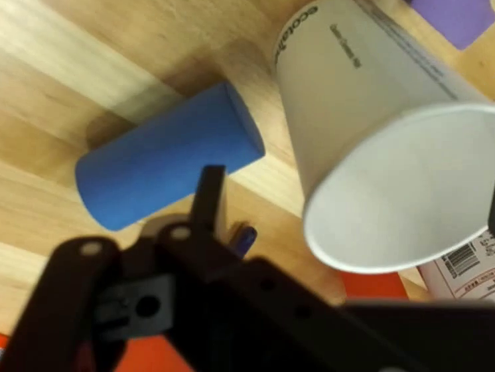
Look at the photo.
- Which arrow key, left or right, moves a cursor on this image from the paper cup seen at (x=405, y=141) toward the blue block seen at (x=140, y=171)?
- Left.
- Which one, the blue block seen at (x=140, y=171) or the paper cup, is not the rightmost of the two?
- The blue block.
